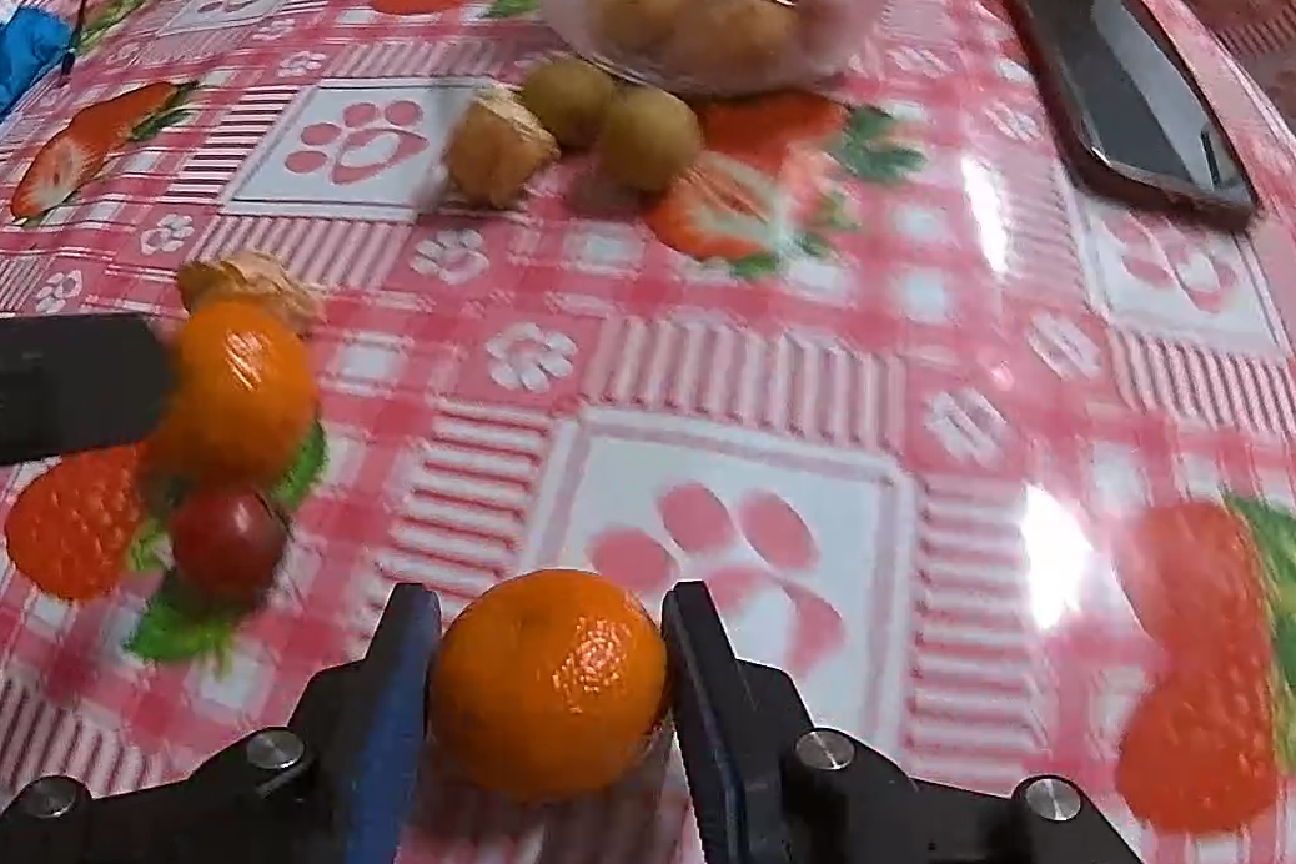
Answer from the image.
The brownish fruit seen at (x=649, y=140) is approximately 2.3 cm in width.
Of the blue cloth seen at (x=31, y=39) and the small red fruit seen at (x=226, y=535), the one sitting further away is the blue cloth.
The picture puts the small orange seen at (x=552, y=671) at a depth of 9.5 cm.
